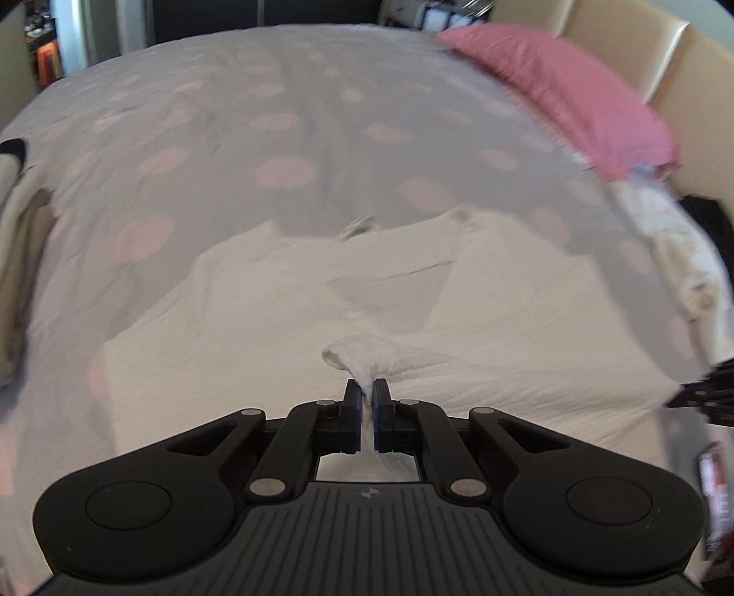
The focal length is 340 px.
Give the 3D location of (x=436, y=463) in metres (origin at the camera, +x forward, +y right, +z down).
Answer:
(0.068, 0.015, 0.035)

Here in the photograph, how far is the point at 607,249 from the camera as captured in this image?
416 millimetres

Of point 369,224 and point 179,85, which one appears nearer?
point 369,224

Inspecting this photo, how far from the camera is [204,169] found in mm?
336

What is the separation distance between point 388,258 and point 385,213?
0.063m

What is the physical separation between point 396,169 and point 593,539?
0.413 m

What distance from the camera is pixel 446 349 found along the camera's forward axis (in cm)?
26.6

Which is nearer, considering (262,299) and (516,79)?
(262,299)

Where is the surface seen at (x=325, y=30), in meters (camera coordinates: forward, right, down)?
(0.821, -0.143, -0.870)

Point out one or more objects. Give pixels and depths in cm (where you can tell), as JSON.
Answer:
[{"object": "cream-white garment", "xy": [321, 312], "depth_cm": 26.5}, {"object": "beige headboard", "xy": [679, 78]}, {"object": "pink pillow", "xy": [564, 92], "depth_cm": 60.7}]

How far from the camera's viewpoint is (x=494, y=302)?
307mm

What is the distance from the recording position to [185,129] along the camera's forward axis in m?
0.380

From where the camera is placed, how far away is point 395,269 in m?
0.304

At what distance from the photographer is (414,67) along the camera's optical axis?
693 mm

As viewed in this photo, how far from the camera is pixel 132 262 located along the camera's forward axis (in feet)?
0.823

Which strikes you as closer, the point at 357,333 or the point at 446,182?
the point at 357,333

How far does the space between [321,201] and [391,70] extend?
0.530 m

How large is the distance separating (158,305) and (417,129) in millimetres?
434
